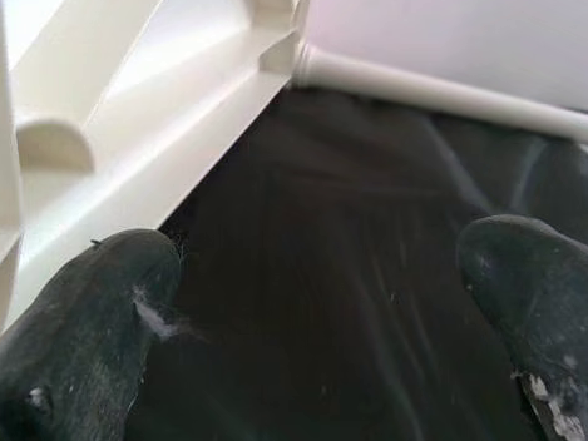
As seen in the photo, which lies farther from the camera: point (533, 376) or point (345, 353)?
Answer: point (345, 353)
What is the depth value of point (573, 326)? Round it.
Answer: Roughly 0.07 metres.
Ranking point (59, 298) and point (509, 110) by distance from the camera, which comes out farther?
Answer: Point (509, 110), it's more distant.
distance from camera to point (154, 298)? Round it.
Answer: The camera is 0.08 metres from point (154, 298).
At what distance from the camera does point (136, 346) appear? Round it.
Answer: I'd say 0.08 metres.
